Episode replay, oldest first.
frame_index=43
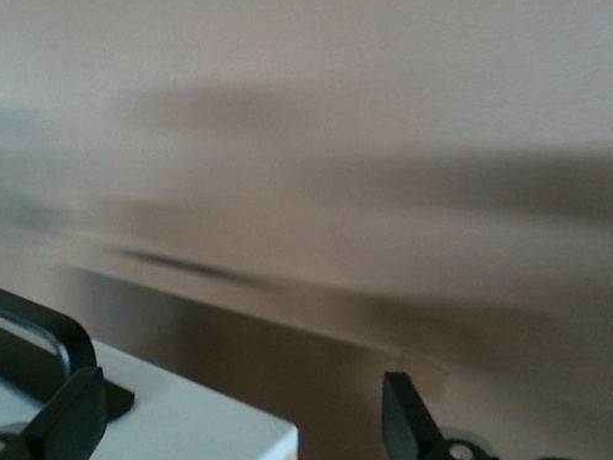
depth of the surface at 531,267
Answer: approx. 234 mm
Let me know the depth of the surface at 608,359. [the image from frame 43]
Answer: approx. 225 mm
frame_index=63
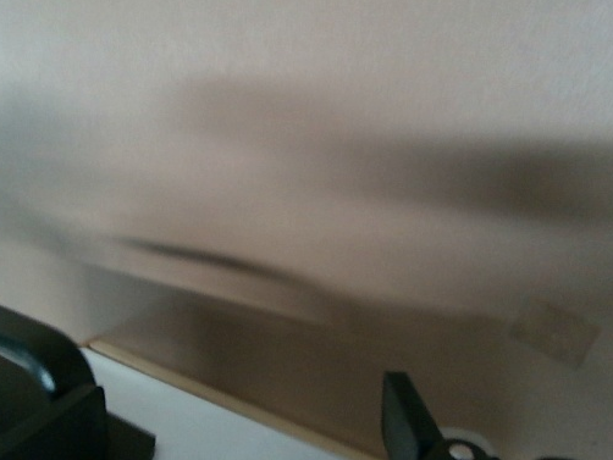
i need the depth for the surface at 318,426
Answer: approx. 288 mm
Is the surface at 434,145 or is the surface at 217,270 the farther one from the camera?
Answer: the surface at 217,270
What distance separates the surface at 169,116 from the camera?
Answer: approx. 298 mm
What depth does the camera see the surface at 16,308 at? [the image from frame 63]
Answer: approx. 476 mm
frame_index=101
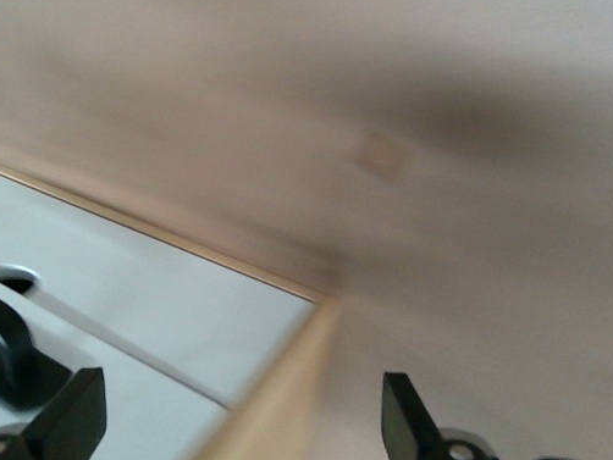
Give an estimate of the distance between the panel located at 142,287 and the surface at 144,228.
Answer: approx. 71 mm
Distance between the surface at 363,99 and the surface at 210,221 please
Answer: approx. 138 mm
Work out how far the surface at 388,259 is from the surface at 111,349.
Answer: approx. 160 mm
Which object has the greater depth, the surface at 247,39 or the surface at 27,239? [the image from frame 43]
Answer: the surface at 27,239
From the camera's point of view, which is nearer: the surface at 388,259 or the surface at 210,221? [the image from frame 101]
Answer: the surface at 388,259
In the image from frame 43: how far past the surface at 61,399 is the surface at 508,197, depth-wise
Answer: approx. 107 mm
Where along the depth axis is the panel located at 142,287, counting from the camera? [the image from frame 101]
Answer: approx. 278 mm
